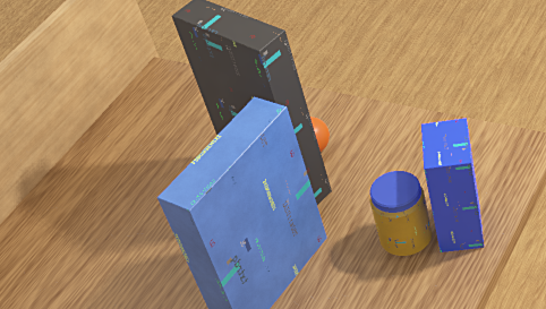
the jar at (400, 213) z-depth: 1.4 m
the box at (246, 215) z-depth: 1.4 m
the point at (470, 235) z-depth: 1.4 m
the point at (201, 3) z-depth: 1.5 m
